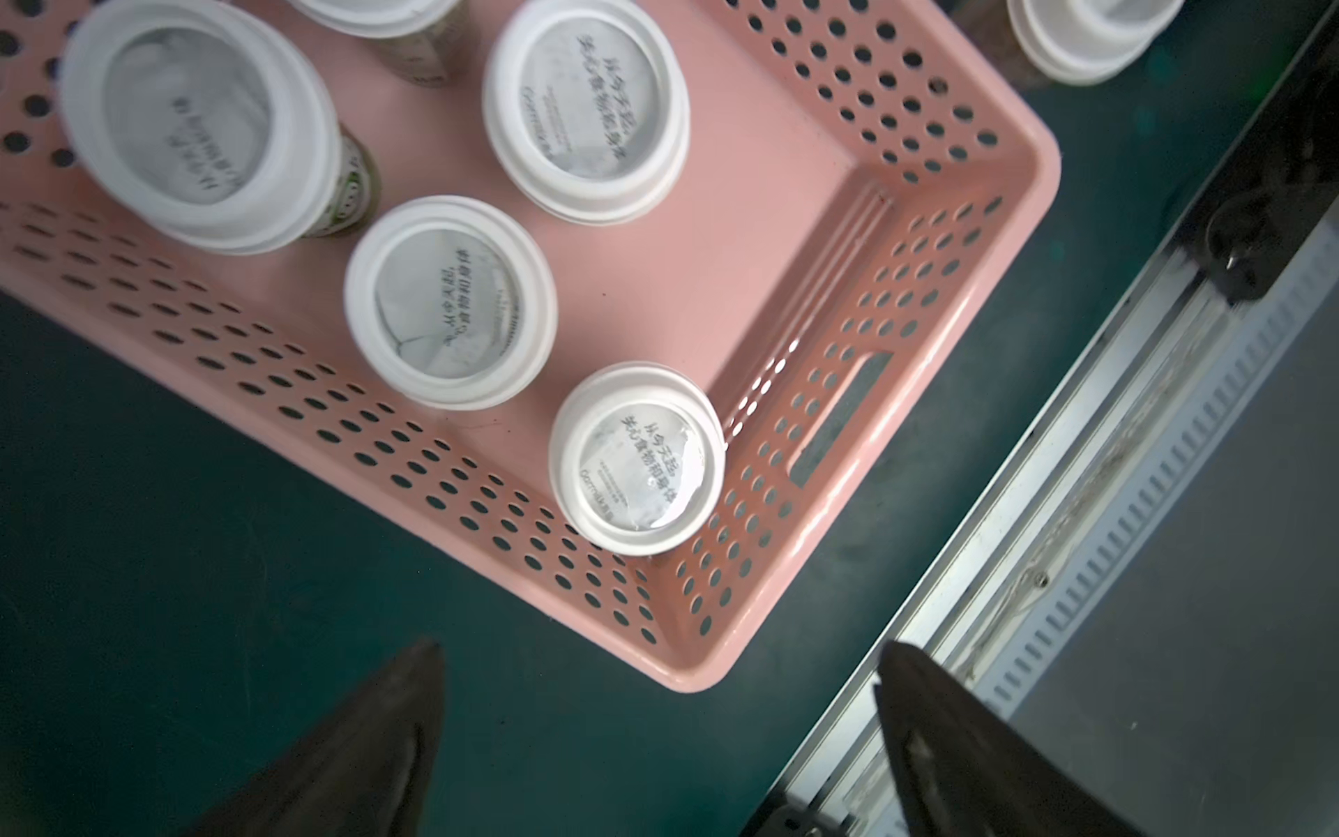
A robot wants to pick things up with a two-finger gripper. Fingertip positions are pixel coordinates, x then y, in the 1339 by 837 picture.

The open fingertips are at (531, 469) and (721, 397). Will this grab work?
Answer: Yes

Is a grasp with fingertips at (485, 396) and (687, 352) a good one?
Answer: No

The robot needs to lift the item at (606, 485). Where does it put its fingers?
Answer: [[532, 484], [727, 403]]

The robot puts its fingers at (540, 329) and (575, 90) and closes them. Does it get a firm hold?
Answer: No

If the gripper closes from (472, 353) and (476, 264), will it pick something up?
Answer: No

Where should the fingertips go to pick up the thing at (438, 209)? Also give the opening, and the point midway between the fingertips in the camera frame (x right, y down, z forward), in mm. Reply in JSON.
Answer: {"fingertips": [[471, 428], [476, 182]], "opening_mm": 90, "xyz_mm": [-75, -36, 187]}

